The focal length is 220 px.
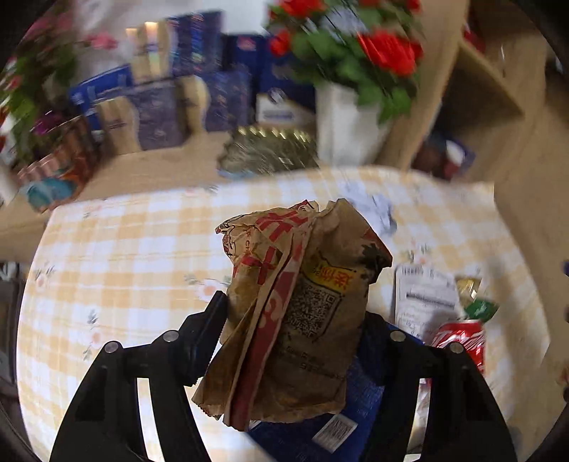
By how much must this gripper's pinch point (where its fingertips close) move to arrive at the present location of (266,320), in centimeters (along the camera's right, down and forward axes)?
(-0.6, -0.2, -4.8)

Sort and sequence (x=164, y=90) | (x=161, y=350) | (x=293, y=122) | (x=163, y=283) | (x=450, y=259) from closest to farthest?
1. (x=161, y=350)
2. (x=163, y=283)
3. (x=450, y=259)
4. (x=164, y=90)
5. (x=293, y=122)

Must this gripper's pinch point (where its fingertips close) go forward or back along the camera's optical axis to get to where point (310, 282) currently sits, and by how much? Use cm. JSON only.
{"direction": "back", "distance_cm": 4.1}

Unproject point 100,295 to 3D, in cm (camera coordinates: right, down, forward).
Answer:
(-22.6, 7.3, 19.4)

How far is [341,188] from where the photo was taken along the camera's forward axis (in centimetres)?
35.1

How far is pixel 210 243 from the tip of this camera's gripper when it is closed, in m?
0.160

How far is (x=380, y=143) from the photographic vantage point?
1.262 ft

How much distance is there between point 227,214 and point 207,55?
0.362m

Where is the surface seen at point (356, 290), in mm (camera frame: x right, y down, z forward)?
(30, 22, 86)

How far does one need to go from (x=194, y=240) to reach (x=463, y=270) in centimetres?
42.9

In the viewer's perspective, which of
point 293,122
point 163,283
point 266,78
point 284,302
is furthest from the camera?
point 293,122

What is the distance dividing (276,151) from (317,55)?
22.3 cm

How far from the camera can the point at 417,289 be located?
25.1 centimetres

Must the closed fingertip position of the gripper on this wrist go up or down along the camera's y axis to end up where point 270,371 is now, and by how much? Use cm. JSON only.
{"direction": "down", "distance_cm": 1.9}

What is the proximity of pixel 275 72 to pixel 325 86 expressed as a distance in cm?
19.0

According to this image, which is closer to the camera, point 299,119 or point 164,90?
point 164,90

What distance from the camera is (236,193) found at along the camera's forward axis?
12.44 inches

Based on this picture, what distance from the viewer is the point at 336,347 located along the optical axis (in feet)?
0.257

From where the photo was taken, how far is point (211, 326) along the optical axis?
0.282 ft

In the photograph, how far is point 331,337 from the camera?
8.0 centimetres

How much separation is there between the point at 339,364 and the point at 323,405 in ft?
0.070

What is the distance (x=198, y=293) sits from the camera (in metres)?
0.222

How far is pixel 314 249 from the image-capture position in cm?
9.6

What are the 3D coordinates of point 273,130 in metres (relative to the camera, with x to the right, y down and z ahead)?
(-0.023, -0.262, 0.500)

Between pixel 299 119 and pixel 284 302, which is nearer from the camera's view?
pixel 284 302

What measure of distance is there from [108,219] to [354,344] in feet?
1.180

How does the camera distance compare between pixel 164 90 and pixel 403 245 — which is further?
pixel 164 90
